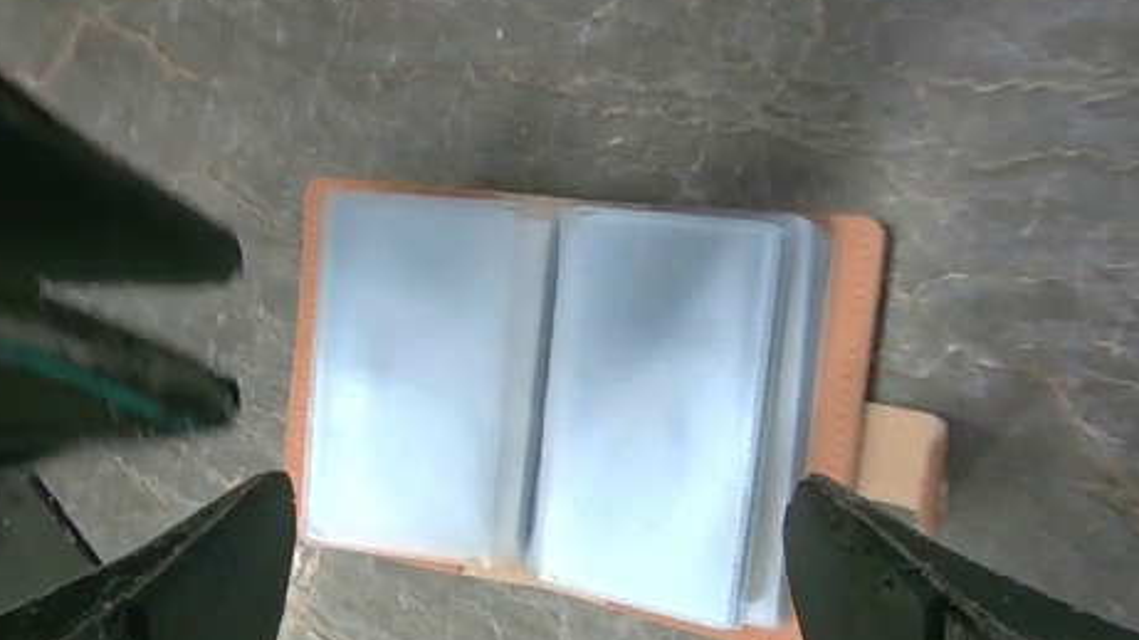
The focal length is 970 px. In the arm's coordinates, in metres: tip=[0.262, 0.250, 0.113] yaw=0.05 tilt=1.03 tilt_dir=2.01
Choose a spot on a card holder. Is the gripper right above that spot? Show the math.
Card holder: pixel (665, 297)
Spot straight below the gripper: (741, 464)
Error right in the picture: about -0.016 m
Error up in the picture: about 0.039 m
Picture right, in the arm's axes = (cos(yaw), sin(yaw)) = (cos(0.05), sin(0.05)) = (0.999, 0.050)
Picture up, in the arm's axes = (-sin(yaw), cos(yaw)) = (-0.050, 0.999)
Move = error right * picture right + error up * picture up = -0.016 * (0.999, 0.050) + 0.039 * (-0.050, 0.999) = (-0.018, 0.038) m
Target = tip + move = (0.262, 0.250) + (-0.018, 0.038) = (0.244, 0.288) m
Distance to move = sqrt((-0.018)^2 + 0.038^2) = 0.042 m
Lined up (within 0.02 m)? 0.042 >= 0.02, so no
